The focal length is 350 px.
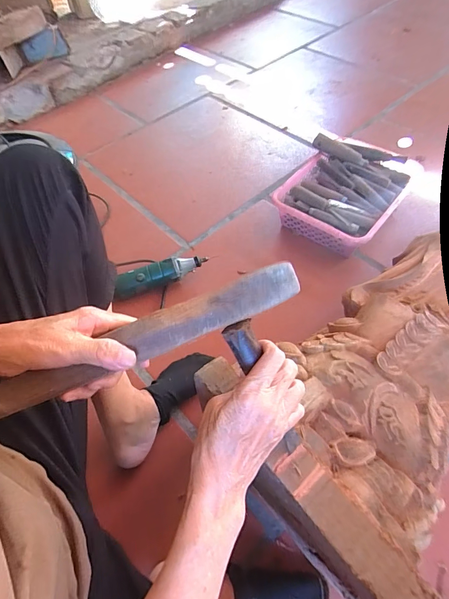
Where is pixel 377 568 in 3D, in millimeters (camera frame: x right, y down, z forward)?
(130, 229, 294)

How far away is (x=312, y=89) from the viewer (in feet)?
3.919

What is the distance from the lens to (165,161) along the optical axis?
3.385 ft

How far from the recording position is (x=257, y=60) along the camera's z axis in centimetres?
136.7

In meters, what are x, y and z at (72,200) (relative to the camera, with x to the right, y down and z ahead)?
(-0.177, -0.115, 0.402)

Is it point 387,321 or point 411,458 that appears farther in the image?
point 387,321

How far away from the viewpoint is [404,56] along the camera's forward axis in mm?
1302

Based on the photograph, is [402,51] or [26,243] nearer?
[26,243]

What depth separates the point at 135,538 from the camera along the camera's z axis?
1.577 feet

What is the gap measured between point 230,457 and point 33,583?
0.150 m

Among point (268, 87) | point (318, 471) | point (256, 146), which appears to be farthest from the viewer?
point (268, 87)

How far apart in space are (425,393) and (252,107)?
1.092 meters

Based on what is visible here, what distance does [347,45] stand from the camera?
1.361 metres

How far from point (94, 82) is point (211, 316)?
136.7 centimetres

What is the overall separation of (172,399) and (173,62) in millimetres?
1397

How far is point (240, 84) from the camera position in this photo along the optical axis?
4.111 ft

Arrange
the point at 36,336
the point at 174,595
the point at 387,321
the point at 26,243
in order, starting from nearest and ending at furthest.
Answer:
the point at 174,595 < the point at 36,336 < the point at 26,243 < the point at 387,321

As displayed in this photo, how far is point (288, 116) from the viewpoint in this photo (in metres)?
1.121

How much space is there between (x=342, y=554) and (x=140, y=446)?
1.064 feet

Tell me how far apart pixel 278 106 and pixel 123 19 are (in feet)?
2.980

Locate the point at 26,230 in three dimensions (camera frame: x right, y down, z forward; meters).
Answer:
(-0.216, -0.076, 0.377)

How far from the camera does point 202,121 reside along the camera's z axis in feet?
3.759
